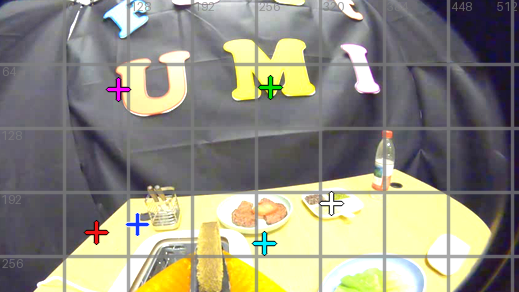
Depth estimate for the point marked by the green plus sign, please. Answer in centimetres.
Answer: The camera is separated from the point marked by the green plus sign by 78.9 cm.
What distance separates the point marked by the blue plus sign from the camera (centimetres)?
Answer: The picture puts the point marked by the blue plus sign at a depth of 44.2 cm.
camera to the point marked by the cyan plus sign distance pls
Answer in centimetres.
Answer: Measured from the camera, the point marked by the cyan plus sign is 38.8 cm away.
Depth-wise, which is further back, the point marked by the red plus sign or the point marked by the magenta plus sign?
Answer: Between the point marked by the red plus sign and the point marked by the magenta plus sign, the more distant from the lens is the point marked by the magenta plus sign.
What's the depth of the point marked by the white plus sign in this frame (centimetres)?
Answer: Along the camera's viewing axis, the point marked by the white plus sign is 53.1 cm out.
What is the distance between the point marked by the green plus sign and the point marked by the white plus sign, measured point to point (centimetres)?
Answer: Between the point marked by the green plus sign and the point marked by the white plus sign, the distance is 55.1 cm.
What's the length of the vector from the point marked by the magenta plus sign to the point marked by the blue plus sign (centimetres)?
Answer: Measured point to point, the point marked by the magenta plus sign and the point marked by the blue plus sign are 63.8 cm apart.
